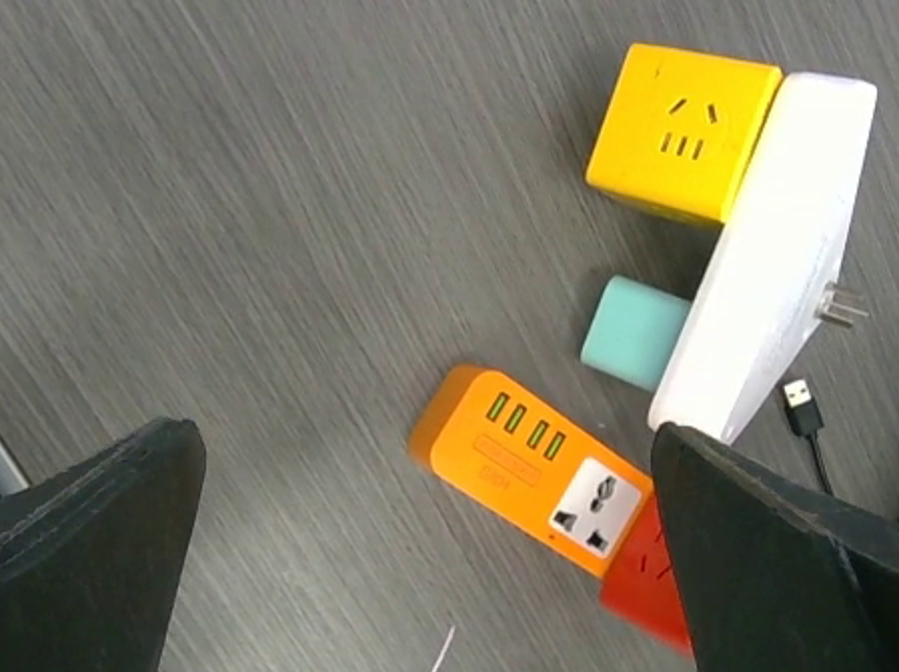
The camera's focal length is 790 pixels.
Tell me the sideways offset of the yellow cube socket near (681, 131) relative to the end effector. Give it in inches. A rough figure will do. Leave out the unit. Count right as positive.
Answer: 4
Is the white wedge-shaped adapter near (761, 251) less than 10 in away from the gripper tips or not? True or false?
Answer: True.
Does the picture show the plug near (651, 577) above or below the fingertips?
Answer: Below.
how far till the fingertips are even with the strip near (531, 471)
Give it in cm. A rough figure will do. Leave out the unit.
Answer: 9
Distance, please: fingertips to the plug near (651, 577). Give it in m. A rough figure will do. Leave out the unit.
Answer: 0.20
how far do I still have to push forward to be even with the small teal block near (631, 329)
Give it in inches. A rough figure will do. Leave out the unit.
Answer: 5
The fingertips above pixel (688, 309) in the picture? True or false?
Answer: False.
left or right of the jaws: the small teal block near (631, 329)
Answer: right
